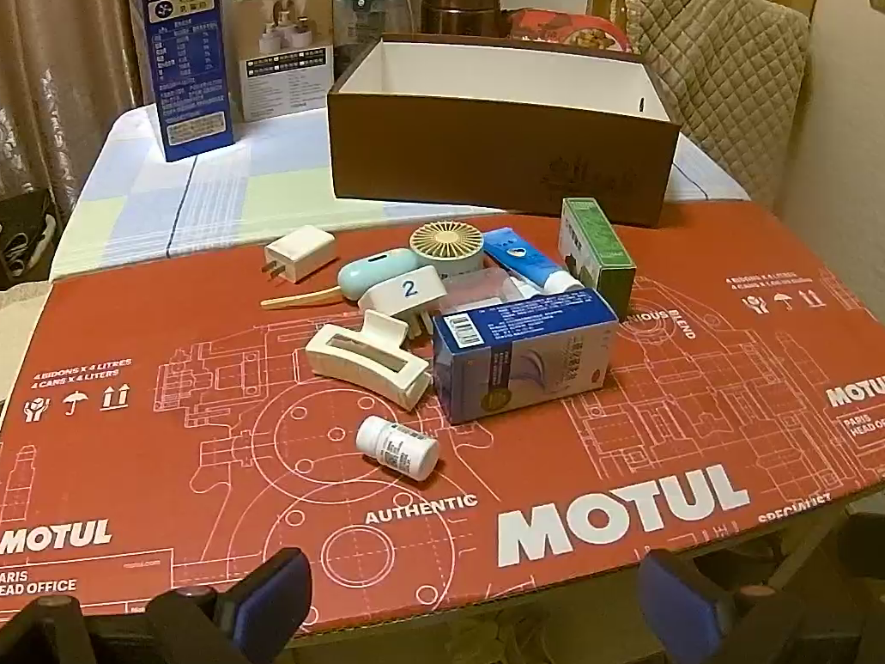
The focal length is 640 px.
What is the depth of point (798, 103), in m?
1.097
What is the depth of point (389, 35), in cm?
71.7
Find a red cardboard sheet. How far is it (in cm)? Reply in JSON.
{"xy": [172, 441], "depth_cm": 40.6}
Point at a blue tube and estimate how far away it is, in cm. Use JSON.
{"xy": [510, 251], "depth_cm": 57.3}
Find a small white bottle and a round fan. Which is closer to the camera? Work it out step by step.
Small white bottle: pixel (400, 448), depth ≈ 38.3 cm
Round fan: pixel (452, 246), depth ≈ 52.7 cm
Compare the depths: 38.3 < 52.7
Closer: small white bottle
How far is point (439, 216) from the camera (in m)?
0.620
